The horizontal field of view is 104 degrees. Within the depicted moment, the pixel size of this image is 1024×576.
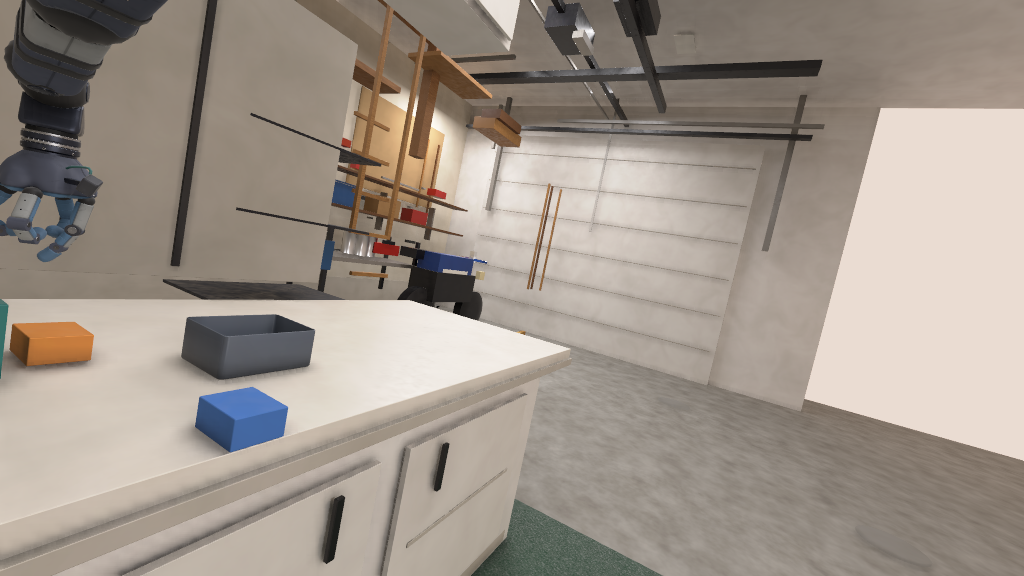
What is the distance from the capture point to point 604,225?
6911mm

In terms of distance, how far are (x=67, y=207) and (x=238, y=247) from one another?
1577mm

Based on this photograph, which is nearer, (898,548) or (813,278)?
(898,548)

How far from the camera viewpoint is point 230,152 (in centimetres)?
195.7

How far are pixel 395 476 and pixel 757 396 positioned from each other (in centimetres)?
629.2

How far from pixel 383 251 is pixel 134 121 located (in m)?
4.04

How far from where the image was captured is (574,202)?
7.17m

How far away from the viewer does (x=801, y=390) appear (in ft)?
18.57

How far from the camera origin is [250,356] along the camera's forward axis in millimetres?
836

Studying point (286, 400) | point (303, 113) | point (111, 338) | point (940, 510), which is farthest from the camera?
point (940, 510)

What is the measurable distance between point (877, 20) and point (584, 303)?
480.3 cm

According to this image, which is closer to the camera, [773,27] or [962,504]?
[962,504]

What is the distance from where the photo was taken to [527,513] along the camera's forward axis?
2.10m

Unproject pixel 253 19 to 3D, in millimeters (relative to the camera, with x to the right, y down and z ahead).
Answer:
(-1224, -1271, 1922)

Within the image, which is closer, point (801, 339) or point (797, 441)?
point (797, 441)

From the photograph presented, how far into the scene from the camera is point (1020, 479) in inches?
179.70

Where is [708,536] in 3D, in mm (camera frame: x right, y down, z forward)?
(1091, 1380, 2255)

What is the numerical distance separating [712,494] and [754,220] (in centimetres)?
459.5

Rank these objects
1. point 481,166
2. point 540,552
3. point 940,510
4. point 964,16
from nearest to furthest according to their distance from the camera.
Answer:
point 540,552
point 940,510
point 964,16
point 481,166

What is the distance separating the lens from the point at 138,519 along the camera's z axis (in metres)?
0.48

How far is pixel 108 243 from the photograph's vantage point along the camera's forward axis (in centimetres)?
164.8

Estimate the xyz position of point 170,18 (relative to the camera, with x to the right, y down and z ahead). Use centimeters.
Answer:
(-140.2, -110.6, 166.6)

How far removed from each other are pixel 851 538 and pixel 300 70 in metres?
4.26
